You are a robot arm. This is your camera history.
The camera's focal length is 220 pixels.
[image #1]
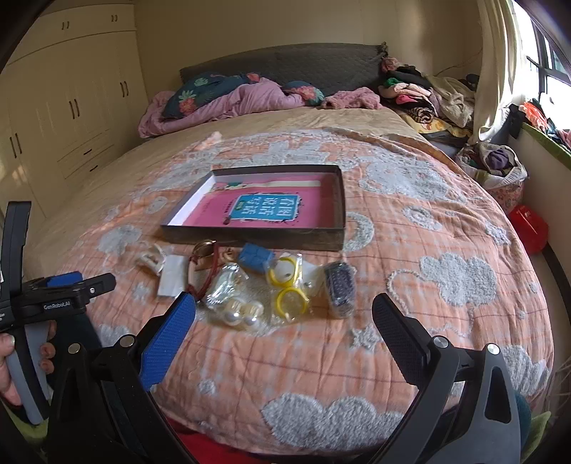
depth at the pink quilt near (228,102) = 1.386 m
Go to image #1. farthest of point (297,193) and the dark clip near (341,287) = Point (297,193)
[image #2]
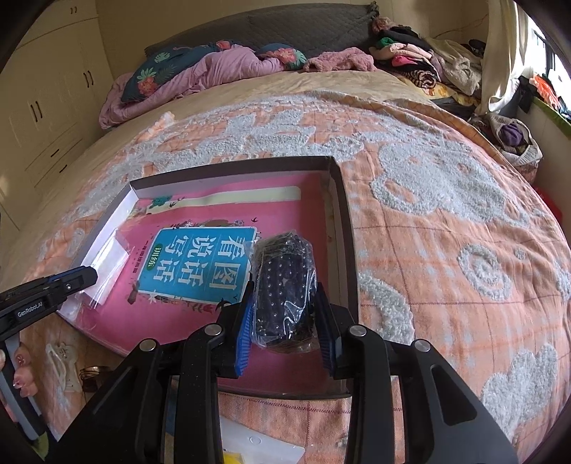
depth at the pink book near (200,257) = 0.201 m
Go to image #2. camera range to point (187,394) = 0.042 m
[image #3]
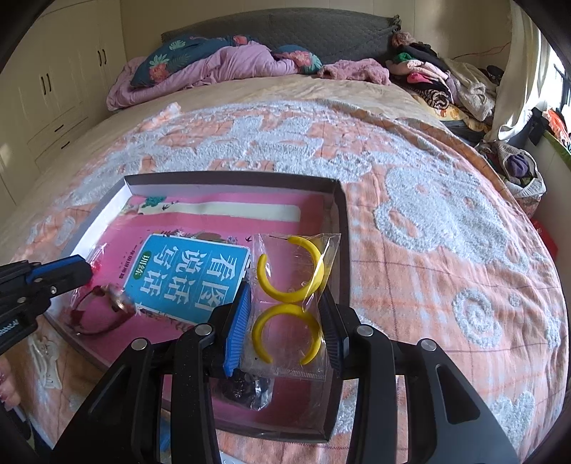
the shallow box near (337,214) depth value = 0.207 m
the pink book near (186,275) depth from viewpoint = 0.185 m
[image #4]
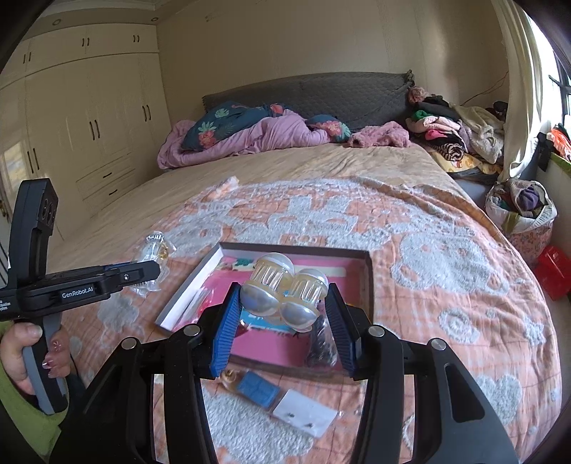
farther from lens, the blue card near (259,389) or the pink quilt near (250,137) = The pink quilt
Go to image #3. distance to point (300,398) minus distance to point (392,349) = 0.057 m
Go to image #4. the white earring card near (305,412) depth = 0.186 m
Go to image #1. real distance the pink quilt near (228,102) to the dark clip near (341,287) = 1.623 m
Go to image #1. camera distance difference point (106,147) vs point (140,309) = 1.493 m
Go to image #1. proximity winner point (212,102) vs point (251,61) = Point (212,102)
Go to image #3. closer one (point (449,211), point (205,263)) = Point (205,263)
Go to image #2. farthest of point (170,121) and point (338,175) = Point (170,121)
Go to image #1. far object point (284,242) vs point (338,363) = Point (284,242)
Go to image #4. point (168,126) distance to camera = 2.463 m
